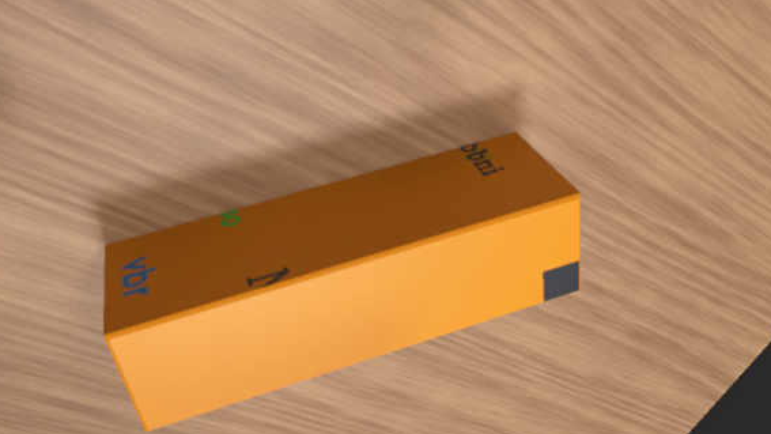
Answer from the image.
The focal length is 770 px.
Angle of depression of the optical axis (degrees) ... 54
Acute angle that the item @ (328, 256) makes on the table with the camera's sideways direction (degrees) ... 8
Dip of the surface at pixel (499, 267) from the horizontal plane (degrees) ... 0
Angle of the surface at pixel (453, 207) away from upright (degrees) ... 0
